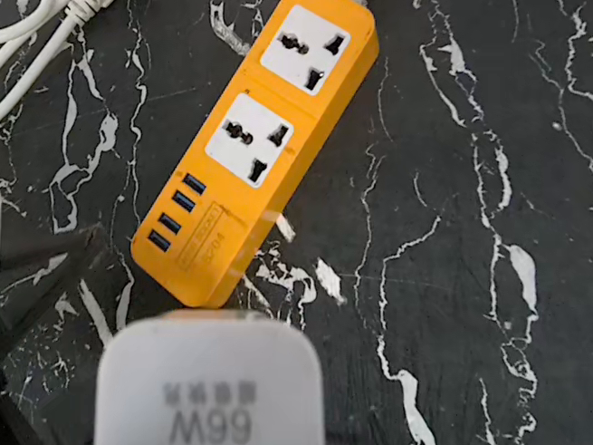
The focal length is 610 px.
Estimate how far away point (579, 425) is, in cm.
25.5
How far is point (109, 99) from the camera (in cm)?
36.3
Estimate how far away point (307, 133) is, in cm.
29.0
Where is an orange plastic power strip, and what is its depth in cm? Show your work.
Pixel: (294, 83)
Opposite edges: (209, 115), (304, 174)
Apparent size = √((304 − 209)² + (174 − 115)²) = 112 px
True size ≈ 5.4 cm
Distance from the camera = focal length × true size ÷ apparent size = 610 × 5.4 ÷ 112 = 29.4 cm
